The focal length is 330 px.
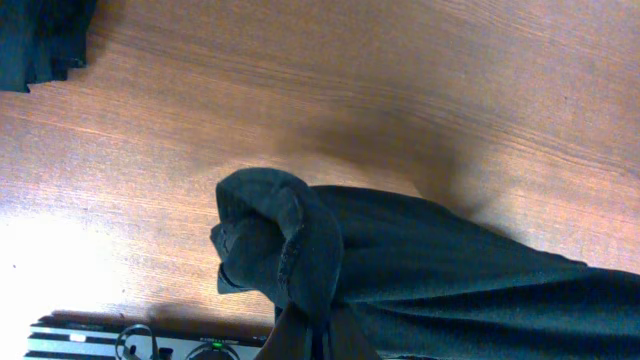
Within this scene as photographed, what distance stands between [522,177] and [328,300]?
51.4 centimetres

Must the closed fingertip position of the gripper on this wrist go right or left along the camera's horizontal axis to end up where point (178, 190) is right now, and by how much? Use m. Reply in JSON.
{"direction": "left", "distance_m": 0.172}

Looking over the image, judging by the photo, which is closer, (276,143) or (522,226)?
(276,143)

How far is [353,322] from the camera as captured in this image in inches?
2.67

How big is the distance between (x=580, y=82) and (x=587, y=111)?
48 mm

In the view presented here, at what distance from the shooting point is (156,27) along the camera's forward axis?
0.386 m

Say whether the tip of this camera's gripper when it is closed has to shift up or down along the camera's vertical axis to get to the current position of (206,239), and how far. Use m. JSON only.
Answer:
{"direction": "down", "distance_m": 0.039}

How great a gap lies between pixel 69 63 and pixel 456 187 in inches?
20.05

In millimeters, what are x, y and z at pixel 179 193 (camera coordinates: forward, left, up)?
(394, 172, -16)

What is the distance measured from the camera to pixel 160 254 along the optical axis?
390mm

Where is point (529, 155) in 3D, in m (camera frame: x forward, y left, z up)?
(0.493, -0.320, 0.038)

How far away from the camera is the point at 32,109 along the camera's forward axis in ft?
1.186

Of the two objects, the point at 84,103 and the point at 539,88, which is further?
the point at 539,88

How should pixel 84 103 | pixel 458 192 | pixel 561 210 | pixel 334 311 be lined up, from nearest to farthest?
pixel 334 311 < pixel 84 103 < pixel 458 192 < pixel 561 210

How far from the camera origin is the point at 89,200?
0.374 metres

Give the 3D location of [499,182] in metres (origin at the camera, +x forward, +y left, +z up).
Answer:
(0.483, -0.268, -0.003)

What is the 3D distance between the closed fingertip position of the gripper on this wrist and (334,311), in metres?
0.024

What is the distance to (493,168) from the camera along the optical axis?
0.480 meters

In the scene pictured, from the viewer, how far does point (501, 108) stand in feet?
1.581

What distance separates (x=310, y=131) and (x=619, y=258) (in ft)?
1.813

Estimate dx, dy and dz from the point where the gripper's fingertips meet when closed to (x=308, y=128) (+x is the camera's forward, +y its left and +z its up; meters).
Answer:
(0.329, 0.015, 0.102)

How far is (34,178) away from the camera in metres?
0.363

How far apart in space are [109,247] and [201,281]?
0.372ft

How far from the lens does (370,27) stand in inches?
17.28

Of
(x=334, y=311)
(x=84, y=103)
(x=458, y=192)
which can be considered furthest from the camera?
(x=458, y=192)

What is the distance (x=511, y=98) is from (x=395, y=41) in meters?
0.200
